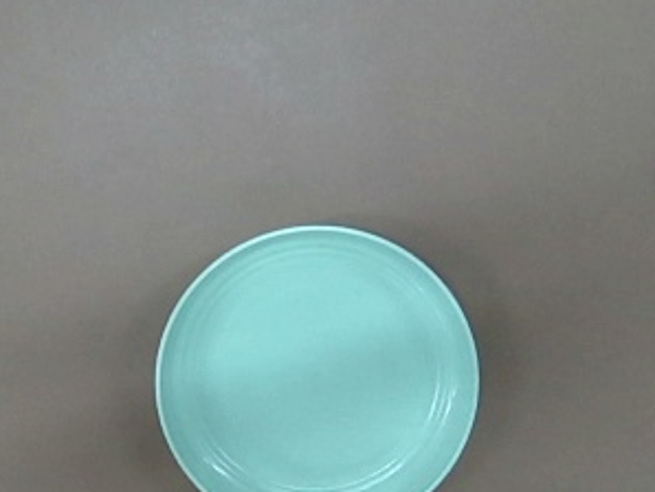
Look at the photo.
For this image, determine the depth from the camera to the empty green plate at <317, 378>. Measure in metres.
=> 0.545
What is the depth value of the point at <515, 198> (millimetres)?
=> 545
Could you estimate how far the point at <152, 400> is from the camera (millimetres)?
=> 544
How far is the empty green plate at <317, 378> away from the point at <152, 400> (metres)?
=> 0.108
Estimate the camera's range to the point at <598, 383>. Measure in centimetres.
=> 56.2
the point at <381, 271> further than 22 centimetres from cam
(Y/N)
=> Y
